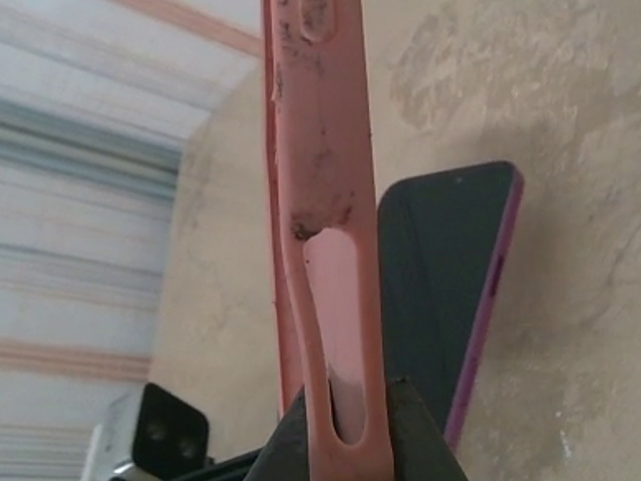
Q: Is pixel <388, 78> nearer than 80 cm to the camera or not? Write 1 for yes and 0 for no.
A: 1
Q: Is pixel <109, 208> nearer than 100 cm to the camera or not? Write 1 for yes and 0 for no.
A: 1
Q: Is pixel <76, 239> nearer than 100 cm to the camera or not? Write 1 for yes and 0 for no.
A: 1
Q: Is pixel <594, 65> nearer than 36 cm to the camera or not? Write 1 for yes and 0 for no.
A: 1
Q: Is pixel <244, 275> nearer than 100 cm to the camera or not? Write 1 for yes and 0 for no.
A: 1
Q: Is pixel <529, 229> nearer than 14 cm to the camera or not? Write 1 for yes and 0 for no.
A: 0
